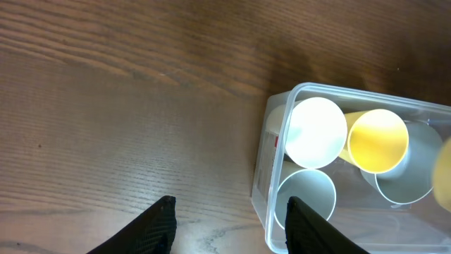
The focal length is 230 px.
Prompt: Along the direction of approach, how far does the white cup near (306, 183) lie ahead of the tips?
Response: 6.5 in

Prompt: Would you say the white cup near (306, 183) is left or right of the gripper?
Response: right

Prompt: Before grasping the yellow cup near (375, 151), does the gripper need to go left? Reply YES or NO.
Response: NO

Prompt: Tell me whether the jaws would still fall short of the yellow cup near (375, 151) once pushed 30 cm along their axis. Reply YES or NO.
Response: NO

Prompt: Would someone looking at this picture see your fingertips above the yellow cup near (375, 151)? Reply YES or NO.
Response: NO

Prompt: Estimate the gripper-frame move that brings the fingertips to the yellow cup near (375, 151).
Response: 7.3 in to the right, 3.2 in down, 6.8 in forward

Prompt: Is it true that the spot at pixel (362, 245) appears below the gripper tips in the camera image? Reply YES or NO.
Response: YES

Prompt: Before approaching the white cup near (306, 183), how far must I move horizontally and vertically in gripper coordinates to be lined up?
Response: 4.1 in to the right, 5.0 in down

